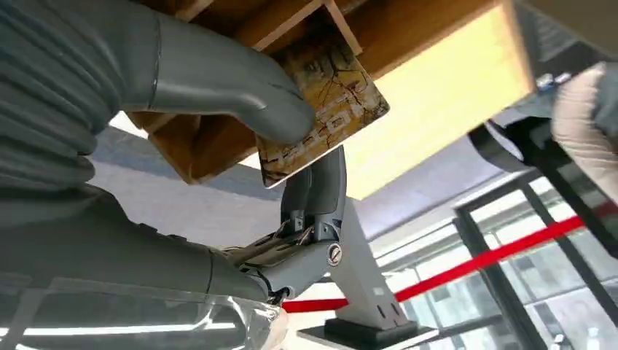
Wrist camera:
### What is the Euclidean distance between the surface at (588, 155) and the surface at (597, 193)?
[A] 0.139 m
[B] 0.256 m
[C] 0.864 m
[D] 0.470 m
A

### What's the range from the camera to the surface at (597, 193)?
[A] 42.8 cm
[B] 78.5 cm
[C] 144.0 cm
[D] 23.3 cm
B

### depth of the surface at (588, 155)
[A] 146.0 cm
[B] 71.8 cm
B

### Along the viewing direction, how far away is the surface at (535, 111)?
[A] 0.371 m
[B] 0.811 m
B

